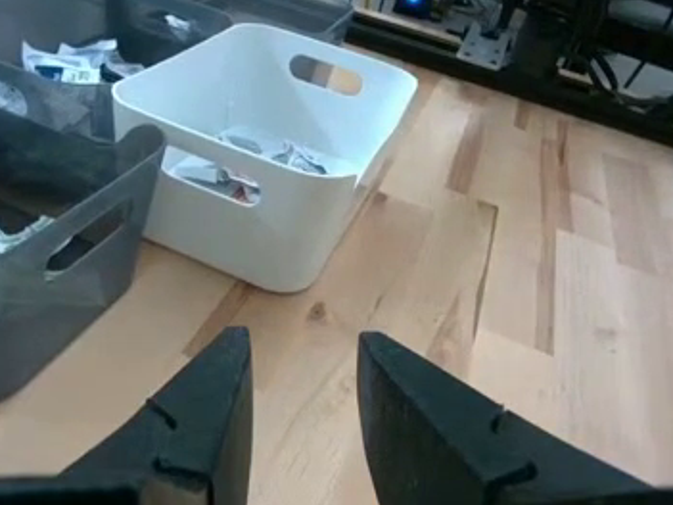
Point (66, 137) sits 32.6 cm from the camera.
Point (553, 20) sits 67.7 cm from the camera.
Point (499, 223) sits 46.1 cm from the camera.
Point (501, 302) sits 38.9 cm from the camera.
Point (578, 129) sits 62.8 cm from the camera.
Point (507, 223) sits 46.3 cm from the camera.
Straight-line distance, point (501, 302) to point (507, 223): 9.3 cm.
